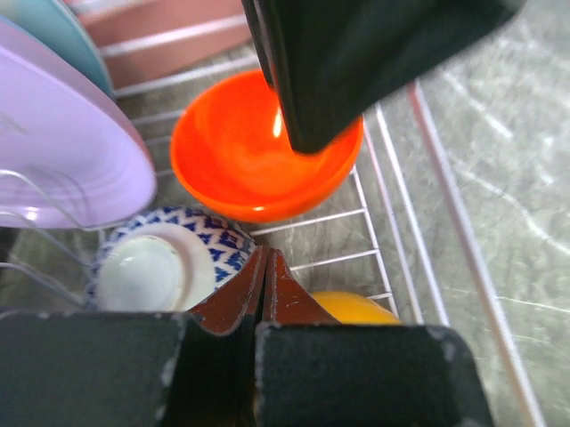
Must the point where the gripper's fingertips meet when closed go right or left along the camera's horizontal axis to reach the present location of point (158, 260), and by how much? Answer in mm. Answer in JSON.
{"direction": "left", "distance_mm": 62}

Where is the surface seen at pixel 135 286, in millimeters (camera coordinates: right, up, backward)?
(-79, -38, -186)

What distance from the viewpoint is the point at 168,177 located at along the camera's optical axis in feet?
0.94

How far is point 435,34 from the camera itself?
95 mm

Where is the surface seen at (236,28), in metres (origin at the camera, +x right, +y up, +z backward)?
(-0.039, 0.154, -0.285)

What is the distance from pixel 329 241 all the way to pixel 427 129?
0.12 m

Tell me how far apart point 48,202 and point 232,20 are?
194mm

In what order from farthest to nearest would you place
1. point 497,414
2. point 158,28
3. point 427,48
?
point 158,28
point 497,414
point 427,48

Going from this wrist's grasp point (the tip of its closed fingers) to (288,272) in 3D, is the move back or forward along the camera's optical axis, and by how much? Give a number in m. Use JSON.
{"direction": "back", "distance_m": 0.037}

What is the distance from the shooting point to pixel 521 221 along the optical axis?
24.4cm

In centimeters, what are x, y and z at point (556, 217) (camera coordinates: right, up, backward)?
(19.2, -0.1, -24.2)

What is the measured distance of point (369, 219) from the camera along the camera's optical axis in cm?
25.8

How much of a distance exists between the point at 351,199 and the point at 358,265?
5.0 centimetres

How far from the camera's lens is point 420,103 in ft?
0.91

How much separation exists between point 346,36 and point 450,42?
28 mm

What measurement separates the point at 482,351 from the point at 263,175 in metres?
0.18

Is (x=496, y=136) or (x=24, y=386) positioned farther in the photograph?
(x=496, y=136)

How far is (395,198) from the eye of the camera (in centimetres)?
25.9

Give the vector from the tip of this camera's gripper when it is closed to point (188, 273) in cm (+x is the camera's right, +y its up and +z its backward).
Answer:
(-4.6, -1.4, -3.9)

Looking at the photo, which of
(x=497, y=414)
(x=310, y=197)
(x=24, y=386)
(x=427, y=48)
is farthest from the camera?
(x=497, y=414)

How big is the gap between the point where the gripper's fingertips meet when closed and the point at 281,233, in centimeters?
11.3

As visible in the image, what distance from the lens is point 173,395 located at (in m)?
0.03

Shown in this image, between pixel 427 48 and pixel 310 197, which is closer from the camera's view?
pixel 427 48

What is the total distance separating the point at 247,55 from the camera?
0.31 meters

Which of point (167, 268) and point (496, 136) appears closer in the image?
point (167, 268)

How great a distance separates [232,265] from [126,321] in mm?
168

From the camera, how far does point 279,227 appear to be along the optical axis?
0.26m
